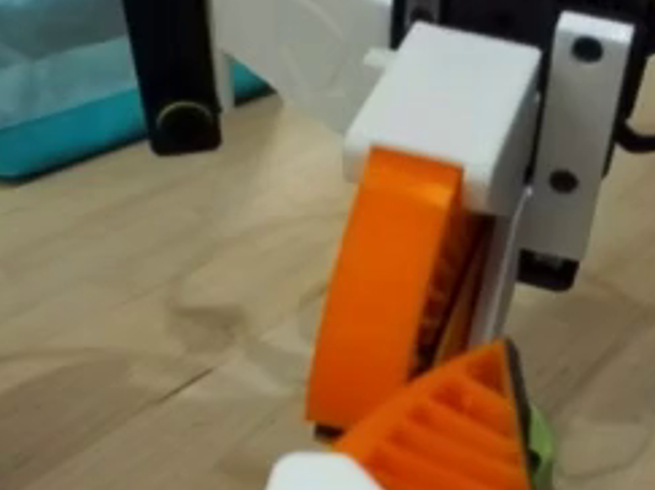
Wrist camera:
1. How far apart are the spot at column 349, row 405 and the spot at column 184, row 440 in real space, point to point (cm)?
25 cm
2. How far away from the viewer does the spot at column 184, row 440 sit (cm)?
40 cm
3. I want to know how far the spot at column 349, row 405 is from the camera. Give it in cm.
16 cm
4. Calculate the distance from the spot at column 650, row 192 to the spot at column 389, row 173. Give it in cm.
44 cm
